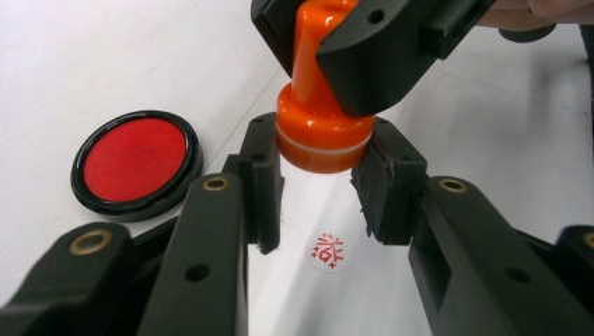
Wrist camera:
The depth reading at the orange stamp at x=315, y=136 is 0.083 metres.
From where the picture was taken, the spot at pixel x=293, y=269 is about 0.145 metres away.
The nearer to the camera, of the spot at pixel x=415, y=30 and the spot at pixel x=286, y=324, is the spot at pixel x=415, y=30.
